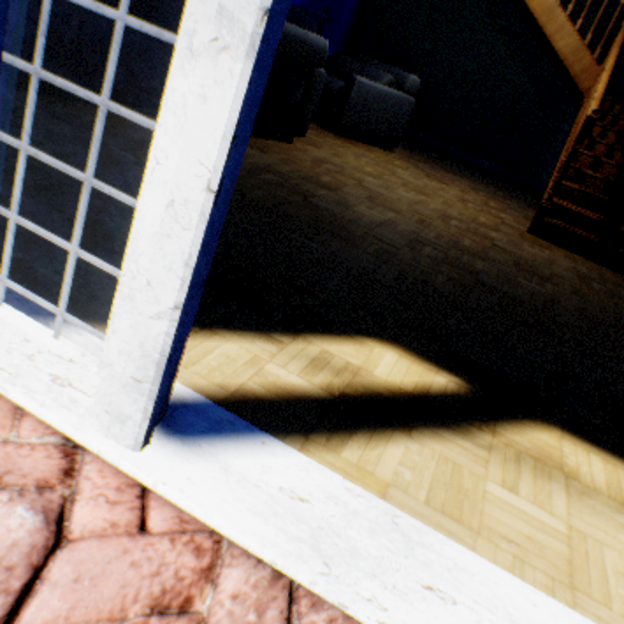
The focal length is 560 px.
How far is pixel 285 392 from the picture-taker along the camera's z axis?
5.64 ft

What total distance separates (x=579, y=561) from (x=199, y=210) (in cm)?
132

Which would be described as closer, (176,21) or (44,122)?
(44,122)

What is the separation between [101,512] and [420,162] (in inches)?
279

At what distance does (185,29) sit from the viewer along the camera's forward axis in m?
1.02

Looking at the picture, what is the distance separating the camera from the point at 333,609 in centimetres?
128

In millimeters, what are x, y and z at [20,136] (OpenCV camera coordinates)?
(-1510, -922, 2918)

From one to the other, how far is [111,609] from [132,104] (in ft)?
12.5

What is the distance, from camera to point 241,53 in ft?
3.07

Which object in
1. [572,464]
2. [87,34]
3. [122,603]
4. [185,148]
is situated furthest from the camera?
[87,34]

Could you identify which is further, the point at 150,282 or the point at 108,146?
the point at 108,146

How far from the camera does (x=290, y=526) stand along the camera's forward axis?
127 centimetres

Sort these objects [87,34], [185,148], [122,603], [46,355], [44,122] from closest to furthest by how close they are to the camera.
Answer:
[185,148] < [122,603] < [46,355] < [44,122] < [87,34]

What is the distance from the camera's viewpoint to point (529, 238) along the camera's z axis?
540 centimetres

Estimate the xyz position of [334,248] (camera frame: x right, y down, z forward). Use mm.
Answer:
(129, -358, 3069)

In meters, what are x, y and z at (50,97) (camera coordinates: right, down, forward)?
(-1.78, -1.48, 3.81)

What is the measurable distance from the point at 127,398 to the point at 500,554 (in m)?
0.98

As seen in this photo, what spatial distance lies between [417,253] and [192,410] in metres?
2.35

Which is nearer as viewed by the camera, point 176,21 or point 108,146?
point 108,146

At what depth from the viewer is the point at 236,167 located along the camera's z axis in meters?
1.13

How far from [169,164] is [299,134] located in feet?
14.9

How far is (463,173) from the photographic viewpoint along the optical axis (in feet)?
27.0

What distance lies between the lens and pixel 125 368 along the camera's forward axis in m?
1.23
